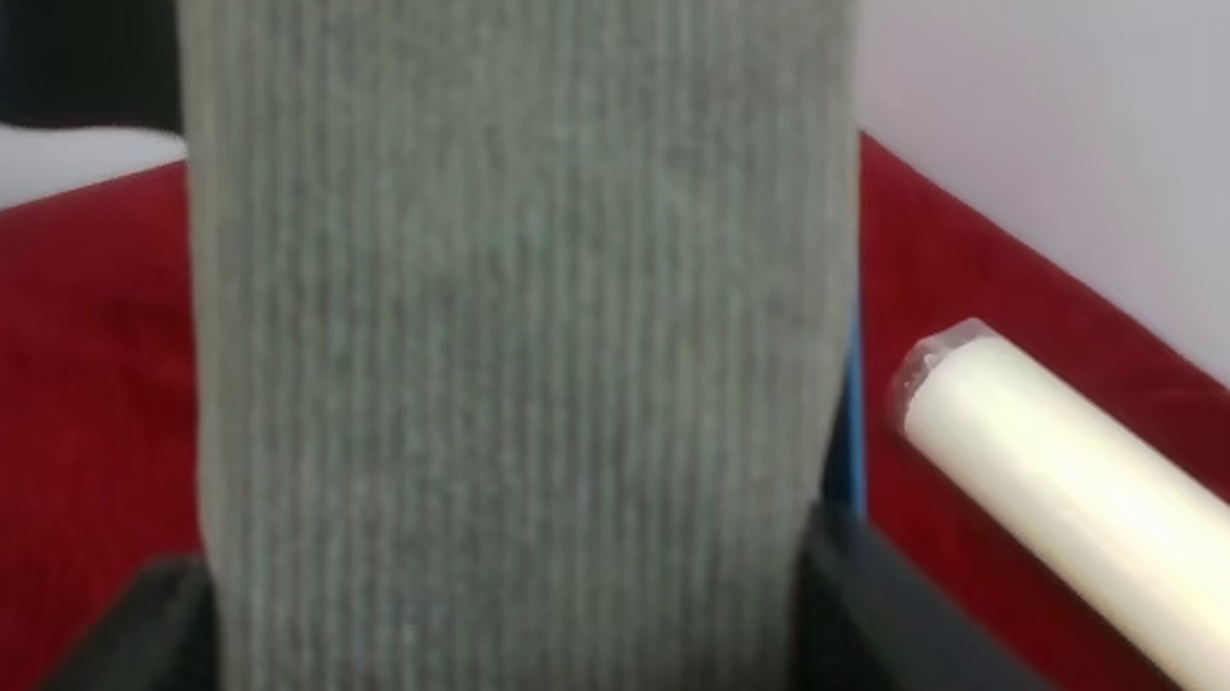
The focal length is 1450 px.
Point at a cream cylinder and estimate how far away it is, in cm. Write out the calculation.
Location: (1205, 592)
Opposite edges: (1072, 588), (1178, 469)
Apparent size = sqrt((1178 - 1072)^2 + (588 - 469)^2) = 159 px
True size: about 5.0 cm
Distance = focal length * true size / apparent size = 1450 * 5.0 / 159 = 45.6 cm
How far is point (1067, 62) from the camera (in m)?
0.582
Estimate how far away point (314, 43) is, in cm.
10.2
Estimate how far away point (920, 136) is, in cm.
68.2
